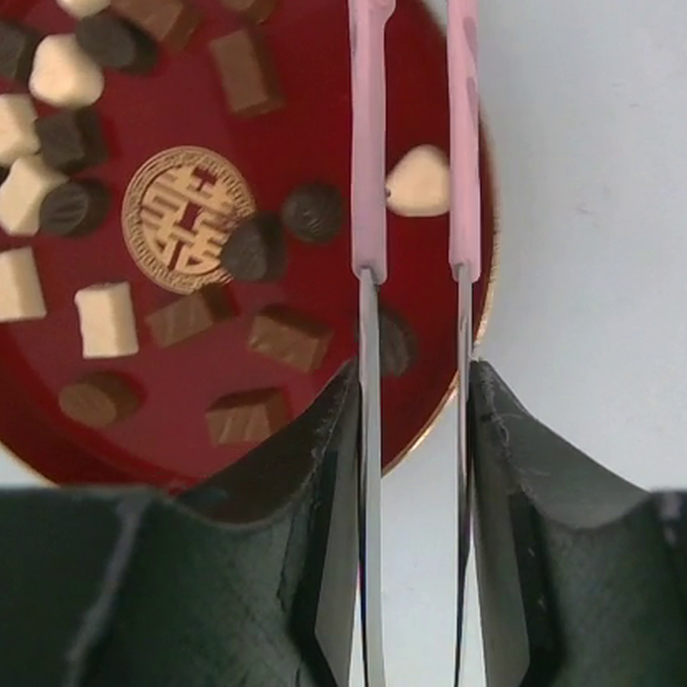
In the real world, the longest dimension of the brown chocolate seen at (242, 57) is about 4 centimetres.
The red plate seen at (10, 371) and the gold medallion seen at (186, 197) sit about 14 centimetres from each other.
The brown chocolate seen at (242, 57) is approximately 2 centimetres in width.
